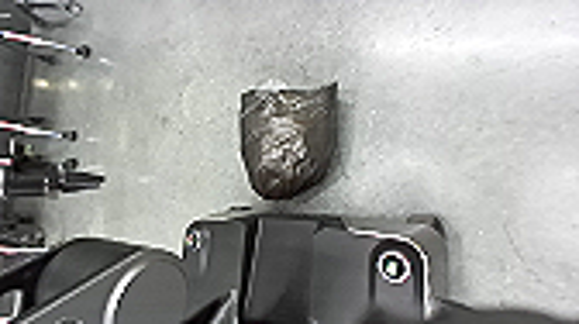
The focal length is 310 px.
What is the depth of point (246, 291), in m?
0.768
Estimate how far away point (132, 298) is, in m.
0.289
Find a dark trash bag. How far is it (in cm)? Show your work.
Location: (287, 115)
Endpoints: (289, 91), (289, 198)
Span in the image = 198 - 91 = 107 px
Real span ≈ 29.9 cm
Distance from the camera = focal length × real span / span in the image = 310 × 29.9 / 107 = 86.6 cm
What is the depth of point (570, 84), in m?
0.684
